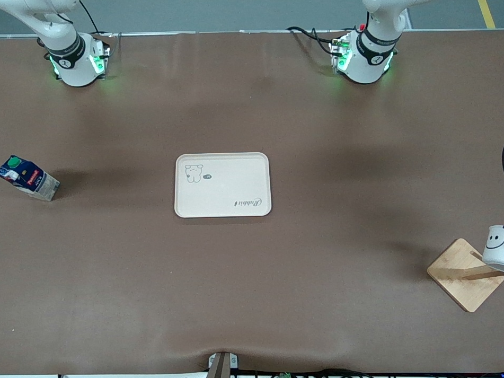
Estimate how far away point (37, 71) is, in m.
1.314
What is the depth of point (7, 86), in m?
1.295
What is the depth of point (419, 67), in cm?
129.0
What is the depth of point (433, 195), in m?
1.112
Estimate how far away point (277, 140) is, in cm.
119.2
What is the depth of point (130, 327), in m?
0.993
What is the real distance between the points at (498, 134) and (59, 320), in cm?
152.6
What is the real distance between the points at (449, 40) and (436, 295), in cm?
96.8
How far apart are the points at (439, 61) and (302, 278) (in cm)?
97.1
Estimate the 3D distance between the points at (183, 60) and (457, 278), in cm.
114.5
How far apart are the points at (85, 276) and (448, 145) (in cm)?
124.8
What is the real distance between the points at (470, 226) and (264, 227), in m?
0.635
